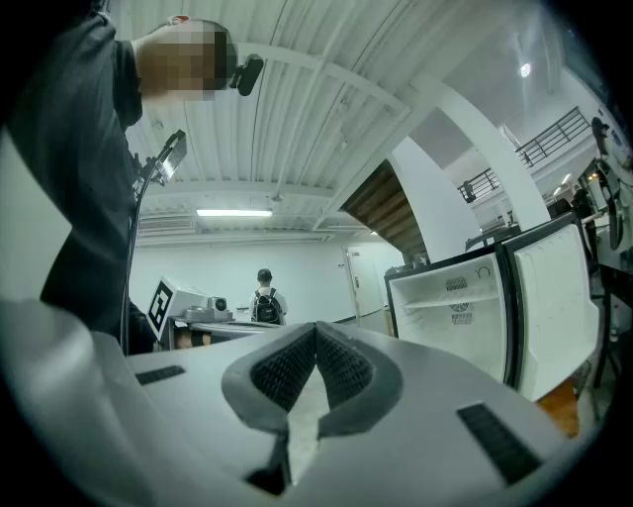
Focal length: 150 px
Report the depth value at pixel 237,244.
Options: 159 cm | 337 cm

337 cm

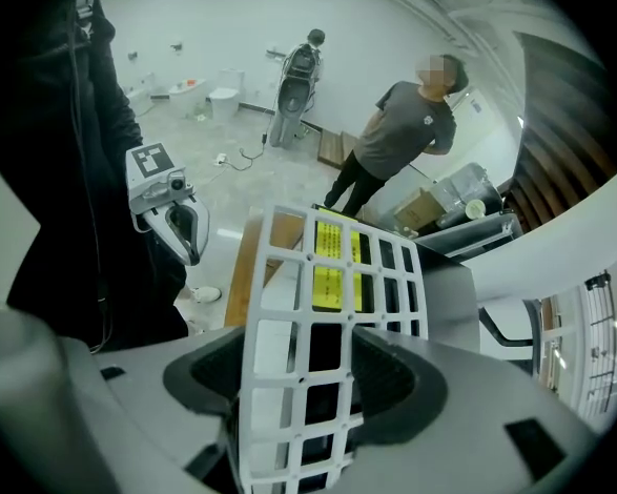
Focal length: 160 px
Report the depth value at pixel 207,170.
Options: 111 cm | 233 cm | 161 cm

161 cm

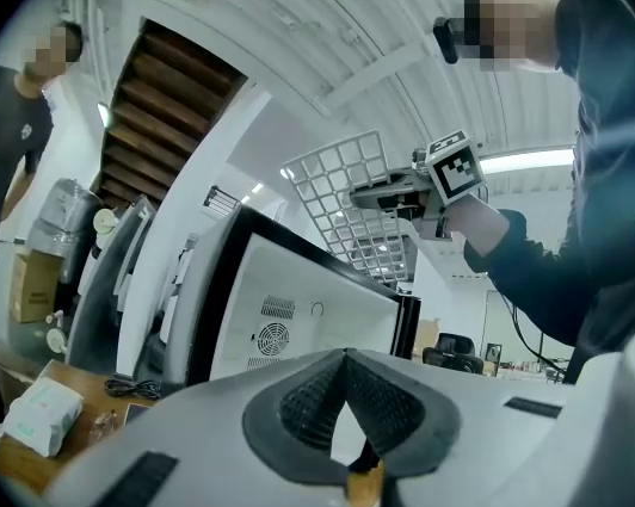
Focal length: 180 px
Report the depth value at pixel 427,103.
Options: 115 cm | 176 cm

115 cm

